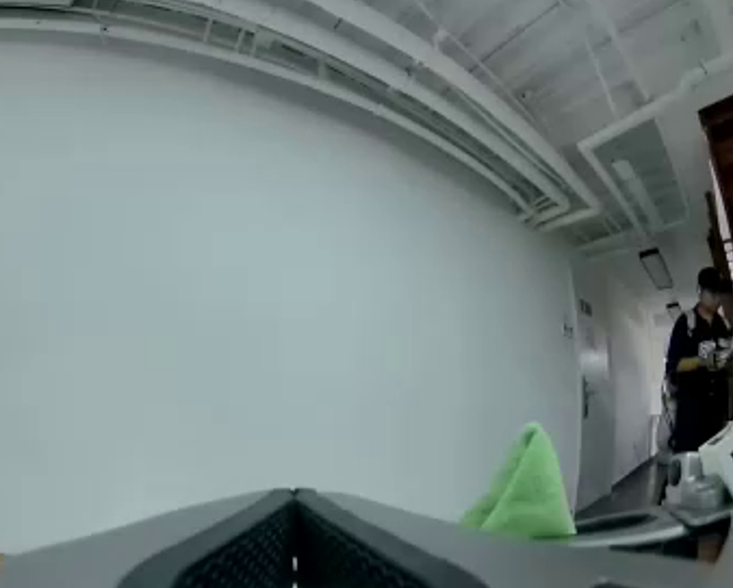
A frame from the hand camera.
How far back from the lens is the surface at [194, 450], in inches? 32.2 in
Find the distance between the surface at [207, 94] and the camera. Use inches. 51.2 in
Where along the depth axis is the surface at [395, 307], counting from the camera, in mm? 1529 mm
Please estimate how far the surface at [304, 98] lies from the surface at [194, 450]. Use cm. 179.6 cm
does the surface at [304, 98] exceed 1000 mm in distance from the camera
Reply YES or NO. YES
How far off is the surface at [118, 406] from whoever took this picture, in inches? 28.5 in
